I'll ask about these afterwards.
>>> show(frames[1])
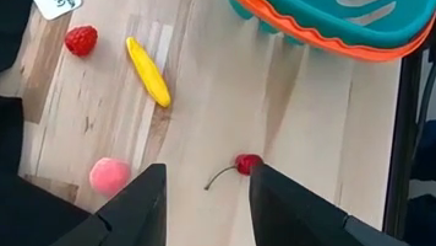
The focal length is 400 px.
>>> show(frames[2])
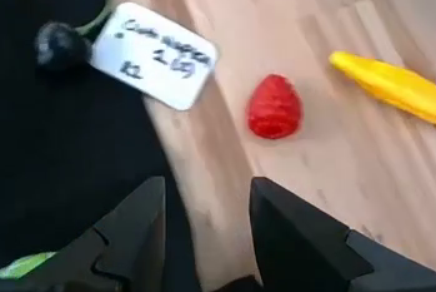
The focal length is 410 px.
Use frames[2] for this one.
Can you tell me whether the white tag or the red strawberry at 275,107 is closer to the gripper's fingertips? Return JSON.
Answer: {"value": "red strawberry"}
